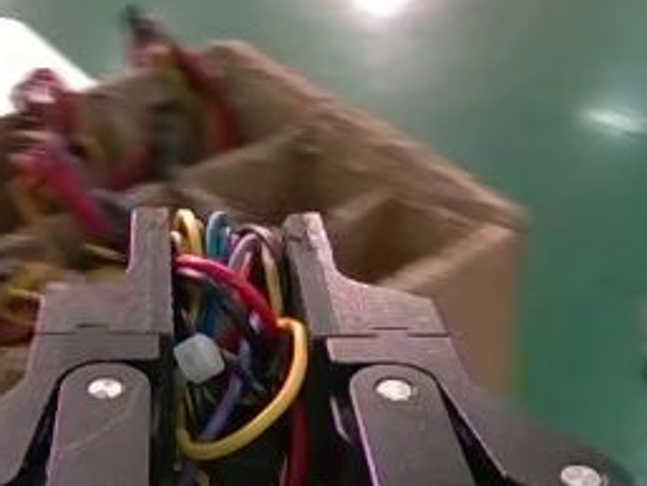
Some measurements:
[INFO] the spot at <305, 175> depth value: 2.2 feet.
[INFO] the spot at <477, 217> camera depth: 1.9 feet.
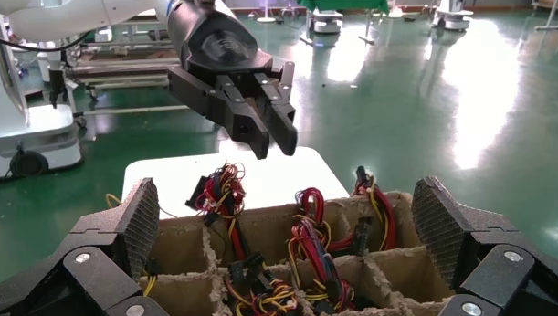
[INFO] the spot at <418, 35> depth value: 21.2 feet.
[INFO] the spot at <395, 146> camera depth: 10.2 feet.
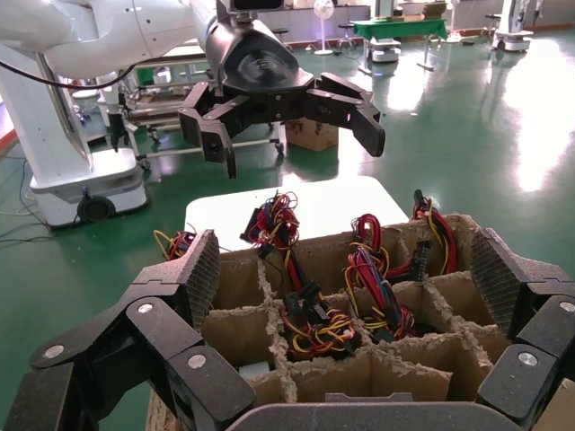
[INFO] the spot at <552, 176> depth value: 9.0 feet.
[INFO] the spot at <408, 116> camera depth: 13.1 feet.
